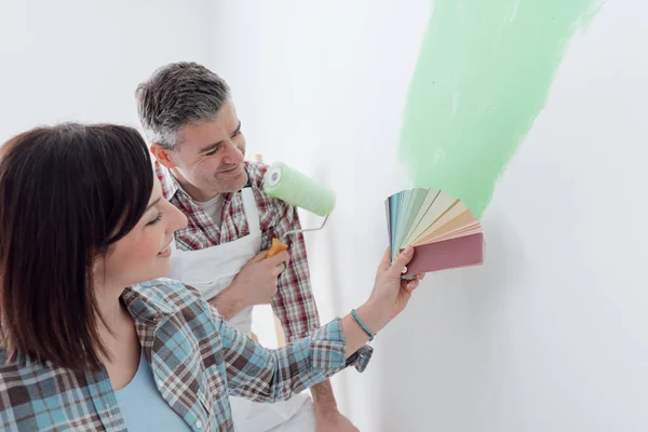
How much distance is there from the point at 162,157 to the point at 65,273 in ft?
1.78

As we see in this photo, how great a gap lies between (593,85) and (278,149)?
1.21 metres

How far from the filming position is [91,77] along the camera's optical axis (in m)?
2.34

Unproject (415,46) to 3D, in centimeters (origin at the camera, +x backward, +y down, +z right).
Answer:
(-97, -29, 16)

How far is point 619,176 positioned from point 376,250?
0.58 meters

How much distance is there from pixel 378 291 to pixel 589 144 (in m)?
0.40

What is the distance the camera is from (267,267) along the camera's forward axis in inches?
48.4

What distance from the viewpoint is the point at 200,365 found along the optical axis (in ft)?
2.83

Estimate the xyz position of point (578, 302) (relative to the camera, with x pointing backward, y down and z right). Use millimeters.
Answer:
(-716, 109, 318)

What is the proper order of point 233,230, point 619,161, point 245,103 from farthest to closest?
point 245,103 → point 233,230 → point 619,161

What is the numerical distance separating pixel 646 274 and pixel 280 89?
1244mm

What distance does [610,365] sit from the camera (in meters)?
0.68

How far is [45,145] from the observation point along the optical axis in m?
0.67

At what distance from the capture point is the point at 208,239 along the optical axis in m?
1.23

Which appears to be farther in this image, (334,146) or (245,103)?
(245,103)

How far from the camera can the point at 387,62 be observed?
1.07m

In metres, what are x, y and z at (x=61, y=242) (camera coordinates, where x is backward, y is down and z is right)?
(-0.67, 0.03, -0.31)

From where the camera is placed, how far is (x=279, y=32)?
64.4 inches

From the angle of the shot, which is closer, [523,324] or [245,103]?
[523,324]

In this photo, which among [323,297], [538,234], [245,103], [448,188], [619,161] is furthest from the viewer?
[245,103]

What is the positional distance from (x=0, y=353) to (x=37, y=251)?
0.46 feet

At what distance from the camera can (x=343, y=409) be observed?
141 centimetres

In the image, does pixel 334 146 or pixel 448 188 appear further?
pixel 334 146
